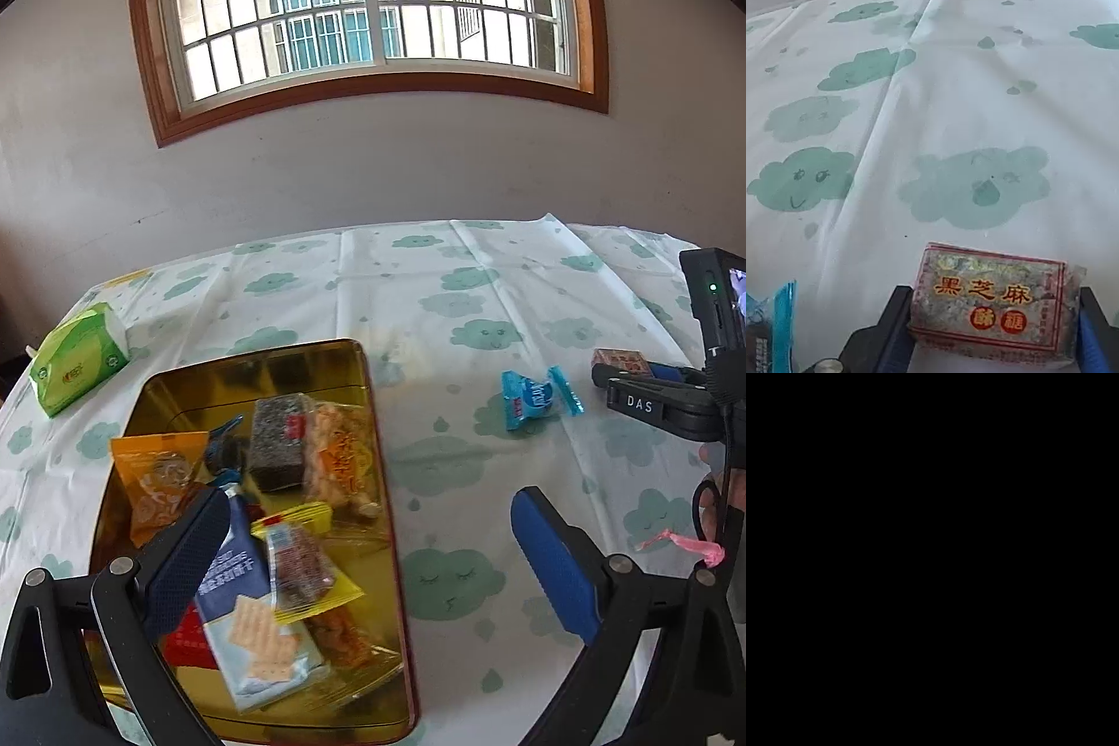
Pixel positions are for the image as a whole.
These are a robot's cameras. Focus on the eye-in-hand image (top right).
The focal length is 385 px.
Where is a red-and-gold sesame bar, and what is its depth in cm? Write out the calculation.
Location: (996, 305)
Opposite edges: (913, 294), (1075, 317)
Size in pixels = √((1075 - 913)² + (317 - 294)²) = 164 px
Actual size ≈ 4.7 cm
Distance = focal length · actual size / size in pixels = 385 · 4.7 / 164 = 11.0 cm
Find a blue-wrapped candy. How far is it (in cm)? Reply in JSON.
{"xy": [752, 333], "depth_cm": 10.4}
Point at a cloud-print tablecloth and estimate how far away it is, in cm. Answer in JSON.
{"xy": [1062, 111], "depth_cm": 19.6}
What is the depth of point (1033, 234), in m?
0.150
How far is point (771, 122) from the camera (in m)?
0.216
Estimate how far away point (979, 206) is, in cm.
16.0
